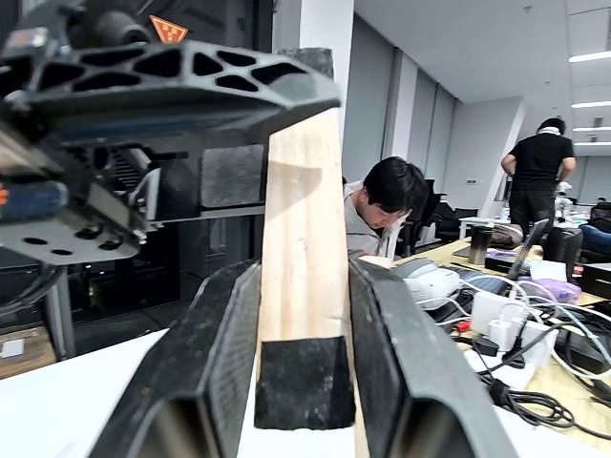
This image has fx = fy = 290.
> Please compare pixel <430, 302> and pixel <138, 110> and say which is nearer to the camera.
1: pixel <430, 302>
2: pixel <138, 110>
2: pixel <138, 110>
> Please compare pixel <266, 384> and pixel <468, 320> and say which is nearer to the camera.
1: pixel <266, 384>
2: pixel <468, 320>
1: pixel <266, 384>
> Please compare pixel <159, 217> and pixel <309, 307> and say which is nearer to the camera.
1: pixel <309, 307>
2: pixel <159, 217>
1: pixel <309, 307>
